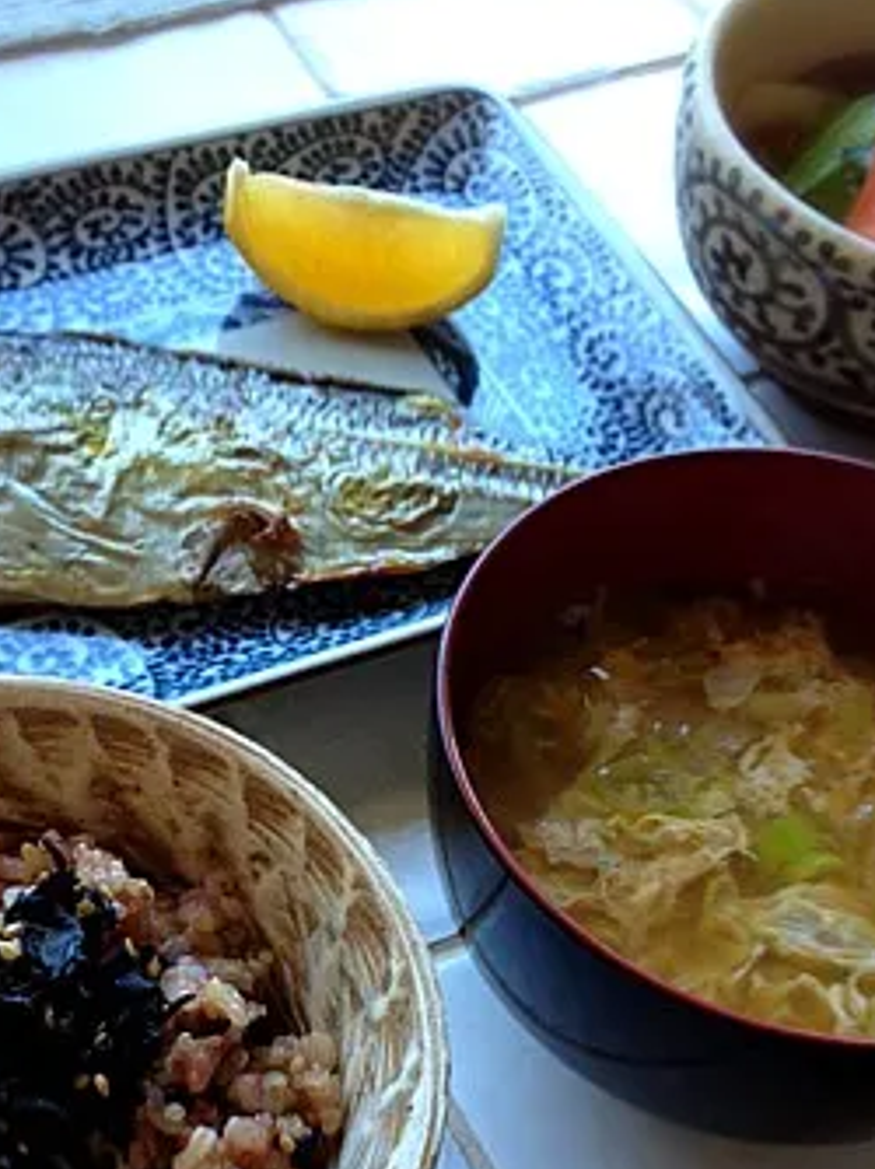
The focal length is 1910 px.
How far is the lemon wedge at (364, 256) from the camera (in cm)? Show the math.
Edge pixels: (221, 224), (496, 272)
Physical size: about 5.8 cm
Apparent size = sqrt((496 - 221)^2 + (272 - 224)^2) = 279 px
Depth = focal length * physical size / apparent size = 1910 * 5.8 / 279 = 39.7 cm
